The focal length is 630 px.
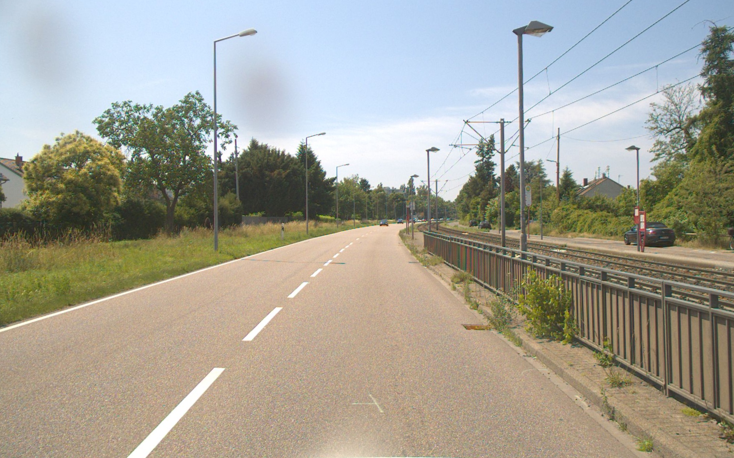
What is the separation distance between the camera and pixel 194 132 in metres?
47.5

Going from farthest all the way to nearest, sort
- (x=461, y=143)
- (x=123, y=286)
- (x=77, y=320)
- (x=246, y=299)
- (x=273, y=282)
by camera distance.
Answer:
(x=461, y=143), (x=273, y=282), (x=123, y=286), (x=246, y=299), (x=77, y=320)

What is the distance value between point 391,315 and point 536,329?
2.86 meters

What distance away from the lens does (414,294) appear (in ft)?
41.9

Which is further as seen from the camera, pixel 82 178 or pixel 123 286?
pixel 82 178

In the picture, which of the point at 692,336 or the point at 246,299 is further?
the point at 246,299

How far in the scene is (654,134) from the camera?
60.2 m

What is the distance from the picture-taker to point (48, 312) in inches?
405

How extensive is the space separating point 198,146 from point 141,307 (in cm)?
3920

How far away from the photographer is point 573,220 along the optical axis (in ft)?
199

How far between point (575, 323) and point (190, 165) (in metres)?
40.1

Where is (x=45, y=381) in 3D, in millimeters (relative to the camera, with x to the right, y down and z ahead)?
(-2989, 1353, 5941)

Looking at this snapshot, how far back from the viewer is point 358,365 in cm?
667

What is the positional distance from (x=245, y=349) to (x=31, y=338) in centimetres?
285

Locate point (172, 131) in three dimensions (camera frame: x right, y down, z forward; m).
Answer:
(-13.66, -6.55, 44.52)

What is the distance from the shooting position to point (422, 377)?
6.18m

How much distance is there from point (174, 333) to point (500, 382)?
14.6 ft

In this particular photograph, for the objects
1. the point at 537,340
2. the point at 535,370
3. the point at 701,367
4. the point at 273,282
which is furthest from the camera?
the point at 273,282

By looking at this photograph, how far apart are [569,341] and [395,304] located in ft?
14.3

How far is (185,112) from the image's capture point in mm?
46060

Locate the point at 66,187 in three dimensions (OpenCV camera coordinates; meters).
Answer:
(-14.02, -1.85, 29.67)

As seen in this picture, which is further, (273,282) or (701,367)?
(273,282)

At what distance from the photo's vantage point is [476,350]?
7.49 meters
